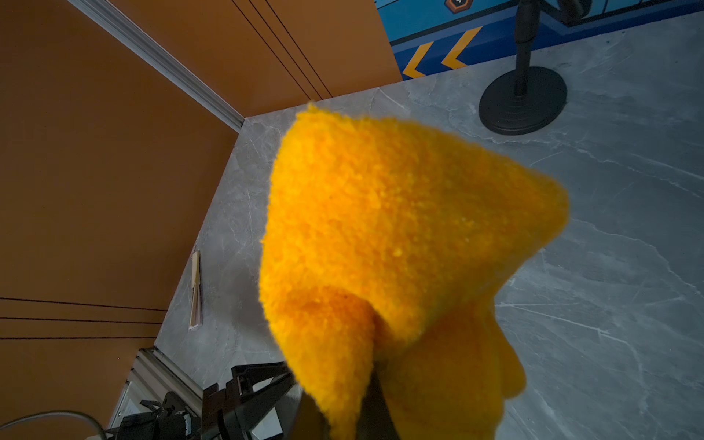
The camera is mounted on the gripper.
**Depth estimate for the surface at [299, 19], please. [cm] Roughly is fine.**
It's about 51 cm away.

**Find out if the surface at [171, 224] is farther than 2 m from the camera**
no

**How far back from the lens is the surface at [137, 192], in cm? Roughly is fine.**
Roughly 67 cm.

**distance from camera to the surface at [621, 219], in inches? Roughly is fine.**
Approximately 12 in.

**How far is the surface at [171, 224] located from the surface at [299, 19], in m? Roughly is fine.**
Approximately 0.63 m.

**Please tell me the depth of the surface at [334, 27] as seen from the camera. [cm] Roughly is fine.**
Approximately 51 cm.

